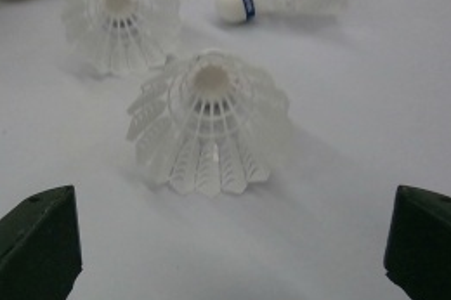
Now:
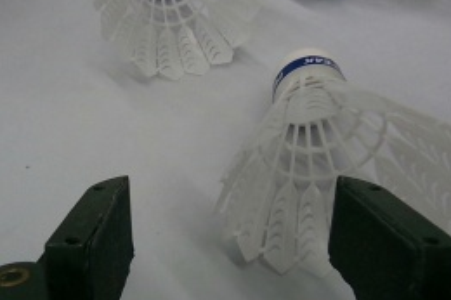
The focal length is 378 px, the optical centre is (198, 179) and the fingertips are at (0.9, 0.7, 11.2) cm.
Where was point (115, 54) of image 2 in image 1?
[79, 59]
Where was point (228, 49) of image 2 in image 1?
[162, 56]
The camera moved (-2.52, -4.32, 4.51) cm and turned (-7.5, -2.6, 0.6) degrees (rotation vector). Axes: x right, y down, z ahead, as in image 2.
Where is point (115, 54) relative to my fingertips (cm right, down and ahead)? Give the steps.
Same point in image 1: (79, 59)
Lens distortion: small
Corrected for the turn = (79, 59) rotated by (7.5, 2.6, -0.6) degrees = (90, 5)
Shift in y = 5 - 54 = -49 px
Pixels from centre = 5 - 179 = -174 px
Depth = (focal length * move down - pixels from centre * move ahead) / shift = (378 * (-4.32) - (-174) * 4.51) / (-49) = (-1632.96 - (-784.74)) / (-49) = -848.22 / (-49) = 17.3 cm
Right of the camera = (x - centre x) * depth / focal length = (115 - 198) * 17.3 / 378 = -3.8 cm
Down from the camera = (y - centre y) * depth / focal length = (54 - 179) * 17.3 / 378 = -5.7 cm
From the fingertips = (right, down, depth) - fingertips = (-3.8, -5.7, 17.3) - (0.9, 0.7, 11.2) = (-4.7, -6.4, 6.1) cm
Would the fingertips close on that exact spot? no
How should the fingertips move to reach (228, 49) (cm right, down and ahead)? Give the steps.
Same point in image 1: (162, 56)
Lens distortion: small
Corrected for the turn = (162, 56) rotated by (7.5, 2.6, -0.6) degrees = (176, -1)
Shift in x = 176 - 228 = -52 px
Pixels from centre = 176 - 198 = -22 px
Depth = (focal length * move right - pixels from centre * move ahead) / shift = (378 * (-2.52) - (-22) * 4.51) / (-52) = (-952.56 - (-99.22)) / (-52) = -853.34 / (-52) = 16.4 cm
Right of the camera = (x - centre x) * depth / focal length = (228 - 198) * 16.4 / 378 = 1.3 cm
Down from the camera = (y - centre y) * depth / focal length = (49 - 179) * 16.4 / 378 = -5.6 cm
From the fingertips = (right, down, depth) - fingertips = (1.3, -5.6, 16.4) - (0.9, 0.7, 11.2) = (0.4, -6.3, 5.2) cm
Would the fingertips close on that exact spot? no
